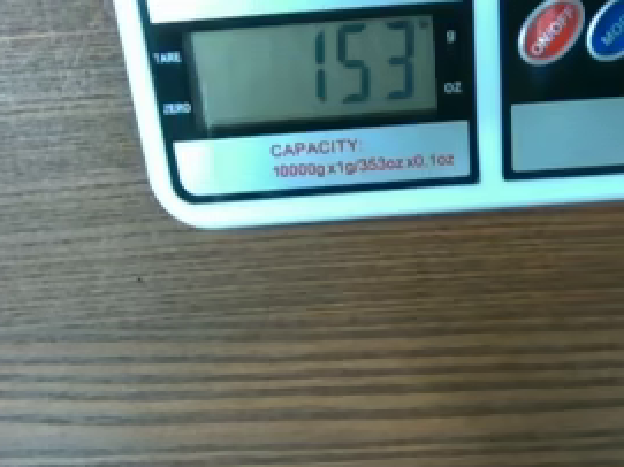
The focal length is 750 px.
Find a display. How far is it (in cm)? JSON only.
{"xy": [348, 70], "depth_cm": 15.7}
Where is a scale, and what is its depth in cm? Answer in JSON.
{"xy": [429, 44], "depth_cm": 15.6}
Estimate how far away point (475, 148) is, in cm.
16.4
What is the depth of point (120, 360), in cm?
19.5
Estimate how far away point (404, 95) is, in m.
0.160
